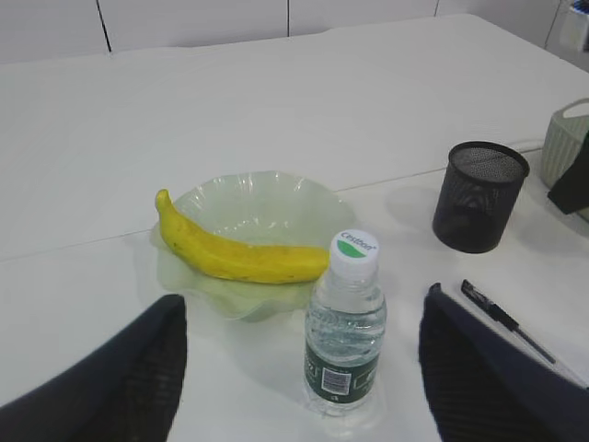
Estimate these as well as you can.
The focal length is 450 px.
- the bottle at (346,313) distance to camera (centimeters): 31
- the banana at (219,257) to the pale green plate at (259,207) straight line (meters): 0.10
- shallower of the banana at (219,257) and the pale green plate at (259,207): banana
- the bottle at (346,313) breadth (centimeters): 6
